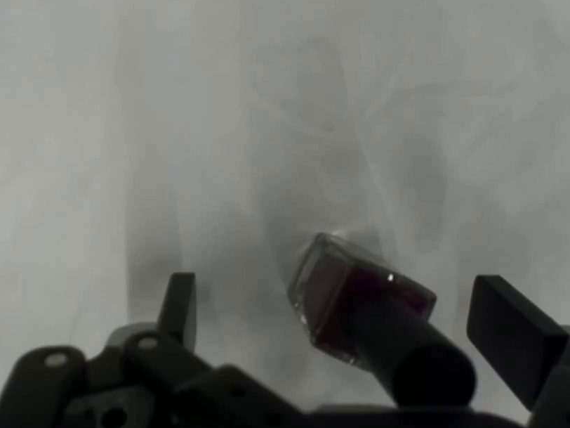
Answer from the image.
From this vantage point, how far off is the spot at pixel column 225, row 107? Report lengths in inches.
6.6 in
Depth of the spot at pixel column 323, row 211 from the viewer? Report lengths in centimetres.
17.8 cm
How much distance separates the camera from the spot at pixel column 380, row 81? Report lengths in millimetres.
173 mm
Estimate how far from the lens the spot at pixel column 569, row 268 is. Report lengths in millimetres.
192 mm
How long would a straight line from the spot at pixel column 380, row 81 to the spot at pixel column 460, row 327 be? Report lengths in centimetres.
9.2 cm
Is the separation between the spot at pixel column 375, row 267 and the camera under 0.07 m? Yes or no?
no
